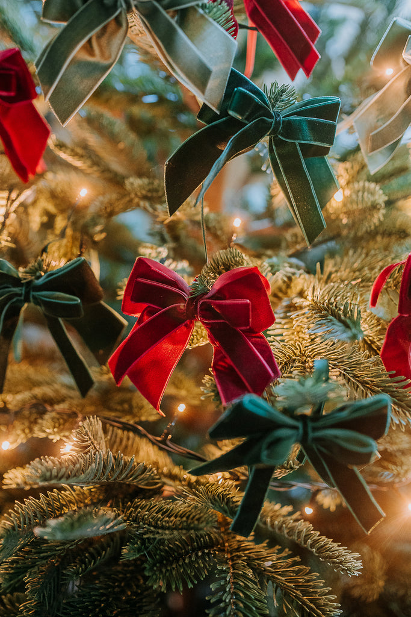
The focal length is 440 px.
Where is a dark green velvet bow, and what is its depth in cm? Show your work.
Position in the image: (316, 444)
Edges: (190, 472), (375, 450)
Apparent span = √((375 − 190)² + (472 − 450)²) = 186 px
True span ≈ 11.1 cm
Distance from the camera = focal length × true span ÷ apparent span = 440 × 11.1 ÷ 186 = 26.3 cm
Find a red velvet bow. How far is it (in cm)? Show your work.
Position in the image: (176, 326)
Edges: (134, 326), (265, 337)
Apparent span = √((265 − 134)² + (337 − 326)²) = 131 px
True span ≈ 9.8 cm
Distance from the camera = focal length × true span ÷ apparent span = 440 × 9.8 ÷ 131 = 32.9 cm
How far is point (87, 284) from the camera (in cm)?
37.6
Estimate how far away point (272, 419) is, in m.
0.260
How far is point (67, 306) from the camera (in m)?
0.364
